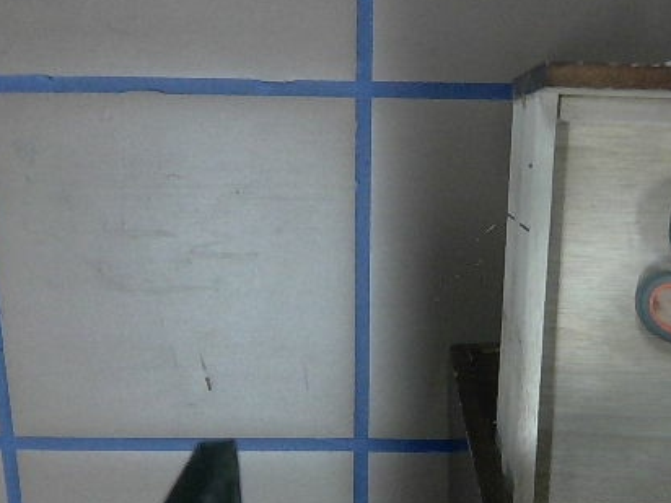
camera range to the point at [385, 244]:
484mm
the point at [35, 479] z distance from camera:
538mm
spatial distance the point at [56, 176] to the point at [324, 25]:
190mm
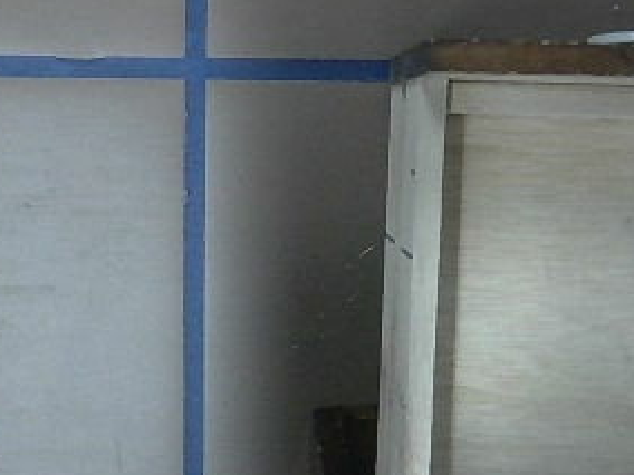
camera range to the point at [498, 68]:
299mm
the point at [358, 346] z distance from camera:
504mm
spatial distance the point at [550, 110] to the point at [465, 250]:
57mm
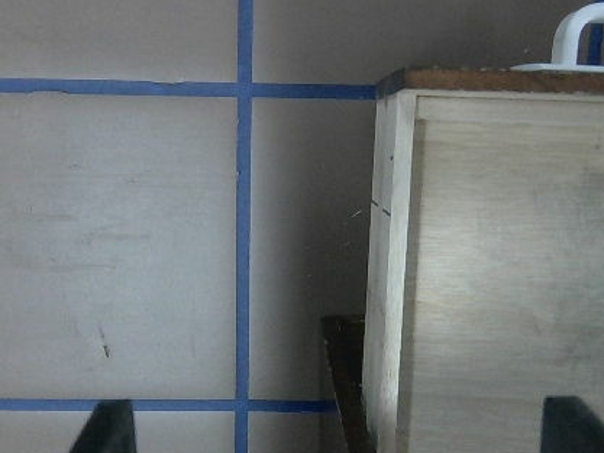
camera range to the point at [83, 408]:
509mm
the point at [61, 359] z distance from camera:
500mm
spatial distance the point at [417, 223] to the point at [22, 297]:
299mm
